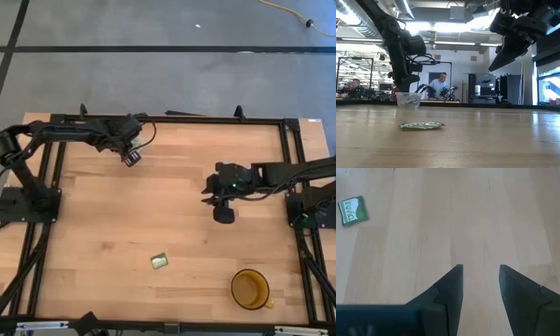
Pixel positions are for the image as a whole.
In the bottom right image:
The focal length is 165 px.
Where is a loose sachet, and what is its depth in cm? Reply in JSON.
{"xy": [353, 210], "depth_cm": 25.8}
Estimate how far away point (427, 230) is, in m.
0.243
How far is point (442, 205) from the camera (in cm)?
26.0
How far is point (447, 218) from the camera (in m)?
0.250
